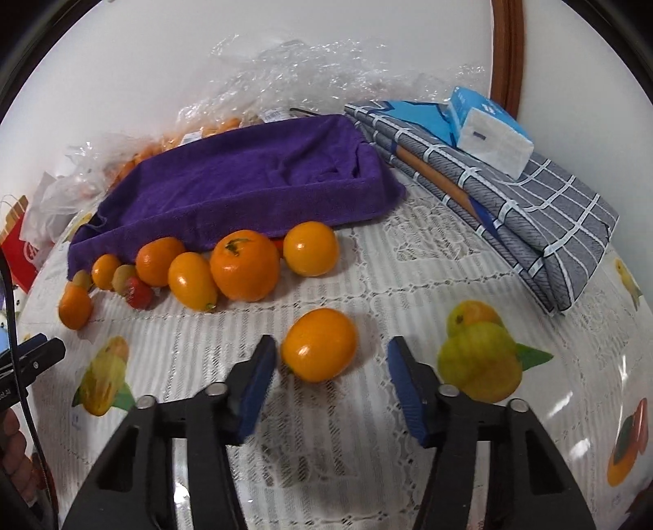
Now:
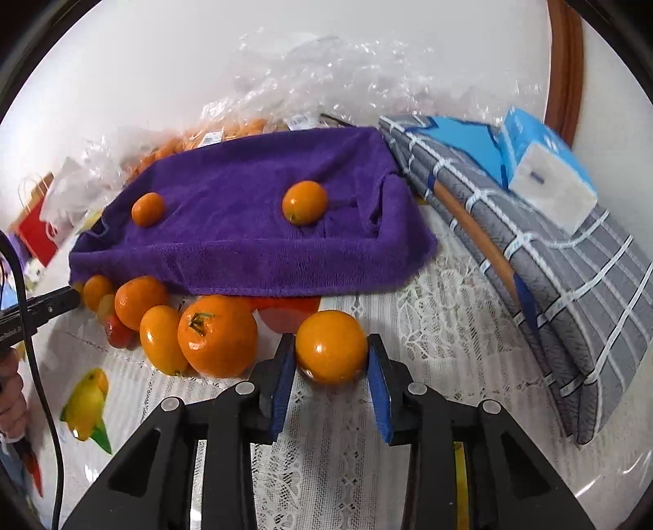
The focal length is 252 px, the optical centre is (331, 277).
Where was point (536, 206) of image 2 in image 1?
[483, 159]
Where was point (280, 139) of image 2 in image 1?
[260, 129]
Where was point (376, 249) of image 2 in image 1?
[363, 184]
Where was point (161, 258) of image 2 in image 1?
[180, 219]
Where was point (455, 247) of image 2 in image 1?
[420, 192]
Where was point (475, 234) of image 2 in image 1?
[434, 177]
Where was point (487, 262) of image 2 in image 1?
[447, 196]
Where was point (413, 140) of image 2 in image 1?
[376, 118]
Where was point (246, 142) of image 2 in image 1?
[228, 135]
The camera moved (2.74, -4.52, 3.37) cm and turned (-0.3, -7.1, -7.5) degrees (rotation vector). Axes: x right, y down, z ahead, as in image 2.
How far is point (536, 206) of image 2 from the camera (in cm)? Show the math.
Match in image 1: (483, 159)
Lens distortion: too large to triangulate
Depth ~ 16.0 cm
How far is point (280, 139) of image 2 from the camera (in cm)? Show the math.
Match in image 1: (260, 129)
Lens distortion: too large to triangulate
Depth ~ 26.5 cm
